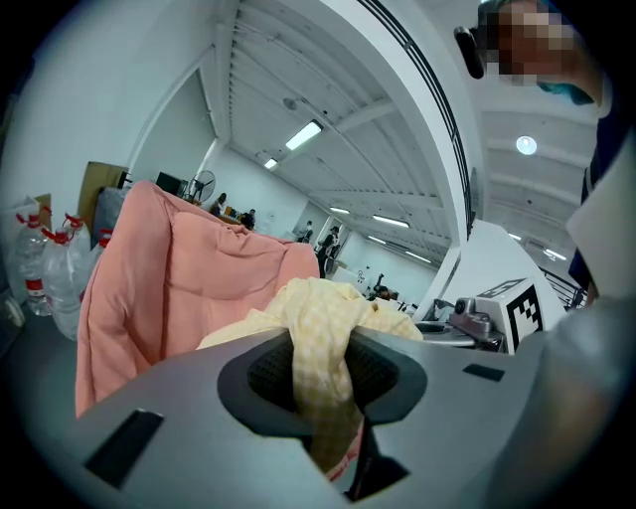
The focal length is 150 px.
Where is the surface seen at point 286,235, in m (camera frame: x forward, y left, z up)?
(5.013, 1.063, 0.605)

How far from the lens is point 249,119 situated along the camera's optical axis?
256.9cm

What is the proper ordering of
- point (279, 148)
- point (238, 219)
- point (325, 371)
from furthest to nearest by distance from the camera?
point (238, 219), point (279, 148), point (325, 371)

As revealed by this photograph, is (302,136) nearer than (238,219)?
Yes

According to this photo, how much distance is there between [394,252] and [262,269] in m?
5.34

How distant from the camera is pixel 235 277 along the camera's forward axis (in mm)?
406

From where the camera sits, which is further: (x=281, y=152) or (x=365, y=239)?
(x=365, y=239)

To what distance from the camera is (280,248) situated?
54.8cm

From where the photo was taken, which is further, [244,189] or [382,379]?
[244,189]

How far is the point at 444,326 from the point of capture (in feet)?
0.47

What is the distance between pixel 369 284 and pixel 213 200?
594.7 centimetres

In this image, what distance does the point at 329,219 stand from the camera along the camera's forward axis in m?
4.98

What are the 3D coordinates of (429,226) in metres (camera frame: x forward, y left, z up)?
(3.407, -2.957, 0.708)

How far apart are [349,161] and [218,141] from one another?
3.95m

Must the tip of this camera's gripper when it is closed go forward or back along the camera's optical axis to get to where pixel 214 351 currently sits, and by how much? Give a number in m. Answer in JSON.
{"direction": "back", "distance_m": 0.050}

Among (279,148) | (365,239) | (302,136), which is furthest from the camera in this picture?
(365,239)

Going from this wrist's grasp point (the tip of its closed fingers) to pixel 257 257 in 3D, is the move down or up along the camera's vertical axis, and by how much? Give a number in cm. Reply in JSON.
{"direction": "up", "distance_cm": 3.7}

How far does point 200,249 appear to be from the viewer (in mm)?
329

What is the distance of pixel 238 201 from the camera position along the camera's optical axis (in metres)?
4.41

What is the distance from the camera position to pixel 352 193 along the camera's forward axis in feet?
12.99

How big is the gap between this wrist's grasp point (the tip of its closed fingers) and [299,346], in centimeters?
3.0

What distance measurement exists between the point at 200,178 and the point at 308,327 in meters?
4.29

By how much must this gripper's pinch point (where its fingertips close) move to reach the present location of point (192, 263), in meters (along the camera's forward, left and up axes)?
(0.208, 0.330, 0.025)

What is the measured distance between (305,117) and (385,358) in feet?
9.95

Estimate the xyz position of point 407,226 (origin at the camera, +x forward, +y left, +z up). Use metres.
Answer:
(3.506, -2.320, 0.690)

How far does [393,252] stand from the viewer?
16.374 feet

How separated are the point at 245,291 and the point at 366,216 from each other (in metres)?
4.58
